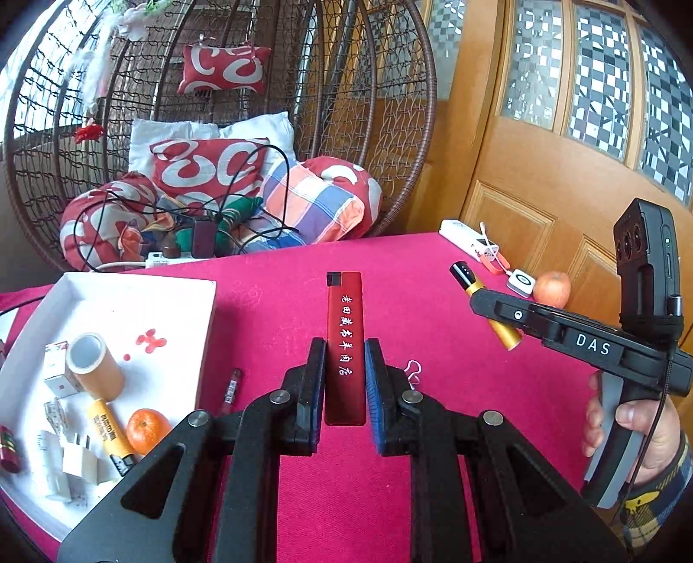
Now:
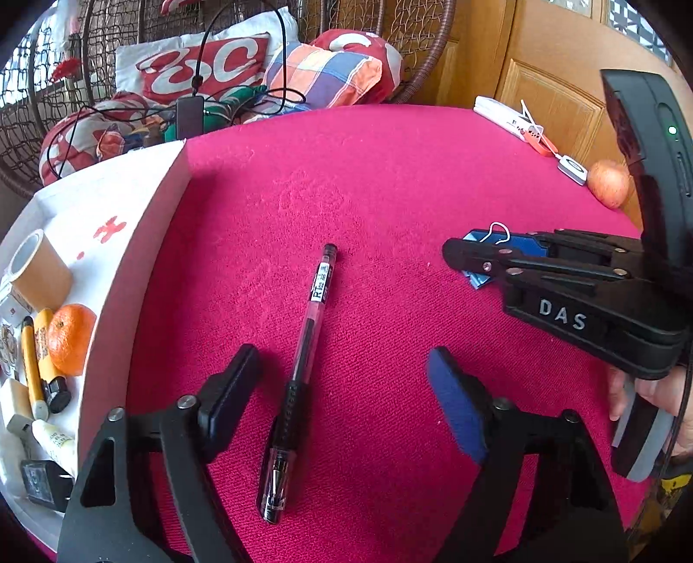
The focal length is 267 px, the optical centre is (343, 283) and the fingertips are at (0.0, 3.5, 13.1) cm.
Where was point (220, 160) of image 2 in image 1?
[235, 294]
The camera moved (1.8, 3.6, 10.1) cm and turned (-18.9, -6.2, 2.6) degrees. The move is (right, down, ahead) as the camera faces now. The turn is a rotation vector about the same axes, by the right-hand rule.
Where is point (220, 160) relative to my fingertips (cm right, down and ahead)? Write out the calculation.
Same point in image 1: (235, 294)
Lens distortion: too large to triangulate
Estimated depth ≈ 22.8 cm
Right of the camera ≈ -12.4 cm
Down from the camera ≈ -12.3 cm
From the fingertips = (right, down, depth) − fingertips = (-12.4, -12.3, 22.8) − (0.0, 3.5, 13.1) = (-12.4, -15.8, 9.7) cm
Between the fingers? no
